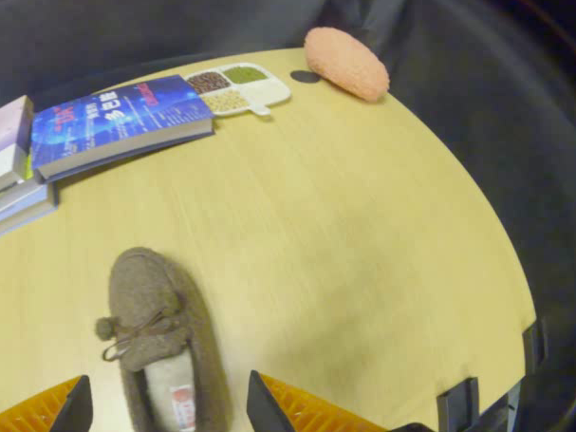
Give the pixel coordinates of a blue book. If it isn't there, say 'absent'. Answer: column 117, row 122
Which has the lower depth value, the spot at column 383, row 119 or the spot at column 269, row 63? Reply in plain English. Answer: The spot at column 383, row 119 is closest.
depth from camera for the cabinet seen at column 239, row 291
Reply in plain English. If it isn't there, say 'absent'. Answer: absent
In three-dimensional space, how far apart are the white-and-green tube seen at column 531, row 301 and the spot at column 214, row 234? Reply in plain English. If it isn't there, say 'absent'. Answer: absent
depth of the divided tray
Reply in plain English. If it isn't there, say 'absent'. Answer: The depth is 0.50 m.
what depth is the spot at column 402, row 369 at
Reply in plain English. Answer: That's 0.28 m.
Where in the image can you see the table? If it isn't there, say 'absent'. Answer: column 344, row 237
